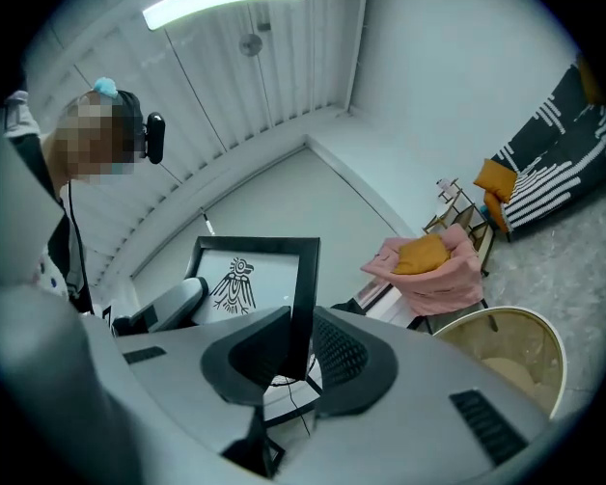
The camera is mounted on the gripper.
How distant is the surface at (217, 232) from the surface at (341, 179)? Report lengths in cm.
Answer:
165.2 cm
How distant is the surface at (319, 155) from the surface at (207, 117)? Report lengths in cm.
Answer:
145.2 cm
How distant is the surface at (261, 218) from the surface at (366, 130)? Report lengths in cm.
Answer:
196.9 cm
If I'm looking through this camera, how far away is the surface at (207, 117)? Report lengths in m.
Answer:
1.067 m
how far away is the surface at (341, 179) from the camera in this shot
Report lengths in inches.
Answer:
67.2 in
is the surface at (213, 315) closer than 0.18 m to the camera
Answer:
Yes
